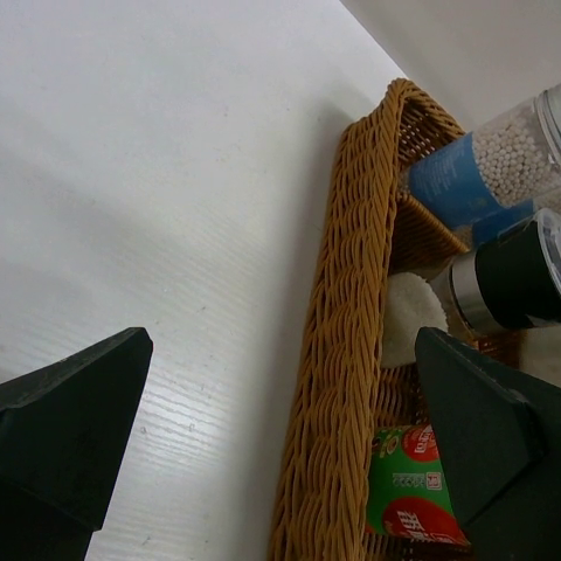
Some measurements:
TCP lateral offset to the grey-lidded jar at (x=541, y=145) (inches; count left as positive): -5.9
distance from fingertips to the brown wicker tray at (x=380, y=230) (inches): 5.3
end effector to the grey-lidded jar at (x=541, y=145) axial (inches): 5.9
